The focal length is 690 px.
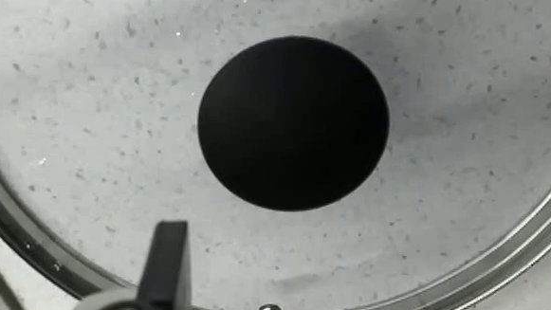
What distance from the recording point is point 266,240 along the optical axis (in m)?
0.308

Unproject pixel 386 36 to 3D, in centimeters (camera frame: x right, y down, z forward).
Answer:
(4.2, -4.5, 26.7)

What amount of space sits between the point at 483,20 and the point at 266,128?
0.108 meters

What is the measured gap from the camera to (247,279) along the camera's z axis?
318 millimetres

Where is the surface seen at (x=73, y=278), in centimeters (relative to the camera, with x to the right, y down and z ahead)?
(-9.1, 5.6, 30.8)

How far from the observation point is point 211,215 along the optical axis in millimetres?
302

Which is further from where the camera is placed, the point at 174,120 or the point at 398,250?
the point at 398,250

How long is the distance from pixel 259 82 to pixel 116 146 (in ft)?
0.337

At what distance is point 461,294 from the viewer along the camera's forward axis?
31.8 centimetres

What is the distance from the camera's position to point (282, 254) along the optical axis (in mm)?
313

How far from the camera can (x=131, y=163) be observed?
0.288 m

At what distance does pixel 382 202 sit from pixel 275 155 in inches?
3.99

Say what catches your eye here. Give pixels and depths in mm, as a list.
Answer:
- knob (293, 124): 209 mm

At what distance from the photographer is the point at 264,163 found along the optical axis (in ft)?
0.705

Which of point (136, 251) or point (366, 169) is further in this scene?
point (136, 251)

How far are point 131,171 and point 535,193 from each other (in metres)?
0.173

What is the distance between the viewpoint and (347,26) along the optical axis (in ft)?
0.869

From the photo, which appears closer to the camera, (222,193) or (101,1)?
(101,1)
